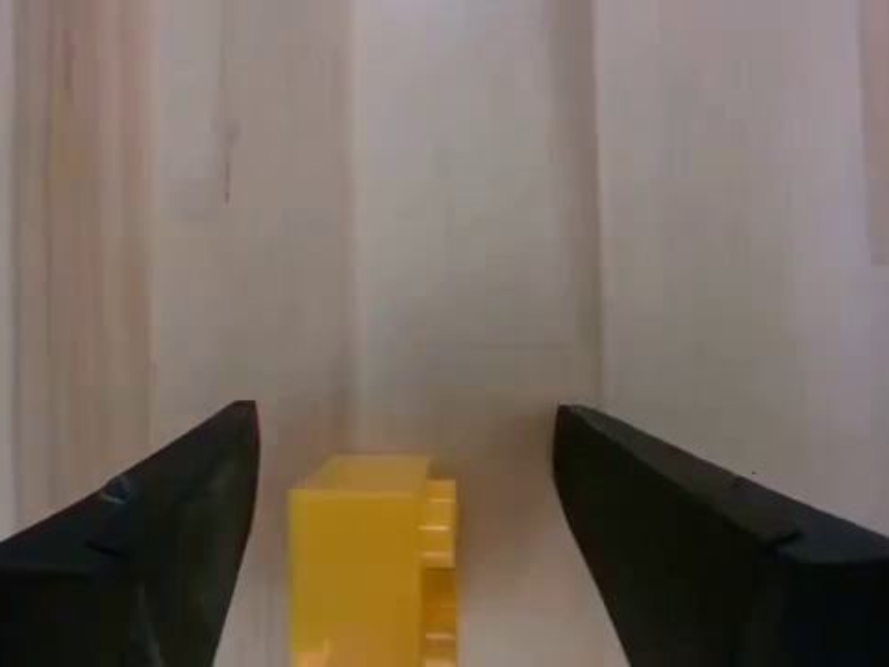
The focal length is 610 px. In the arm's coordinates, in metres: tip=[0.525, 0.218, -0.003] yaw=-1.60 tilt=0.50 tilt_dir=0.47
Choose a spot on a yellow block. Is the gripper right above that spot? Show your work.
Yellow block: at (373, 512)
Where the gripper would land: (423, 432)
Offset right in the picture ~ -0.001 m
Offset up in the picture ~ -0.008 m
Picture right, in the arm's axes = (cos(yaw), sin(yaw)) = (cos(-1.60), sin(-1.60)) = (-0.029, -1.000)
Picture up, in the arm's axes = (-sin(yaw), cos(yaw)) = (1.000, -0.029)
Move = offset right * picture right + offset up * picture up = -0.001 * (-0.029, -1.000) + (-0.008) * (1.000, -0.029) = (-0.008, 0.001) m
Target = tip + move = (0.525, 0.218) + (-0.008, 0.001) = (0.517, 0.219) m
Distance to move = sqrt((-0.008)**2 + 0.001**2) = 0.008 m
Lined up (within 0.02 m)? 0.008 < 0.02, so yes
